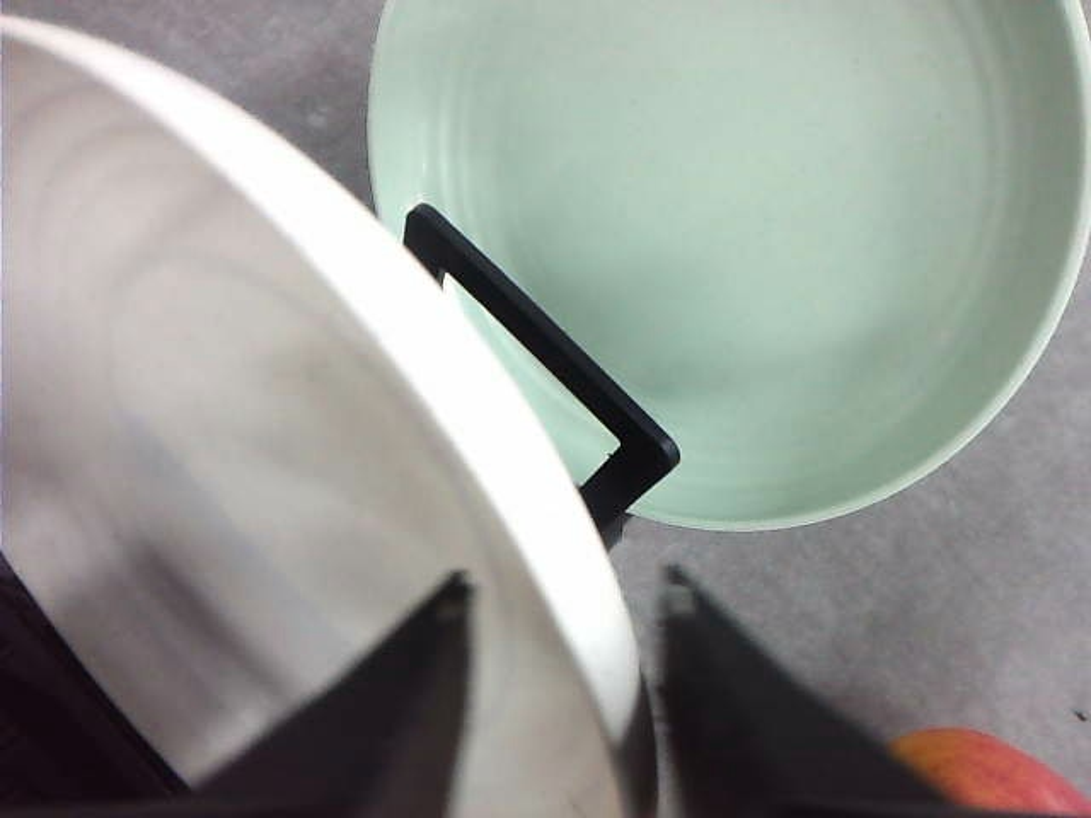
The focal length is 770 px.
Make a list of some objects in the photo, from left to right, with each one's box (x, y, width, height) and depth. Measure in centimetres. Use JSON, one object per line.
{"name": "light green plate", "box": [368, 0, 721, 530], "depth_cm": 21.8}
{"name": "red apple", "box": [892, 728, 199, 87], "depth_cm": 22.3}

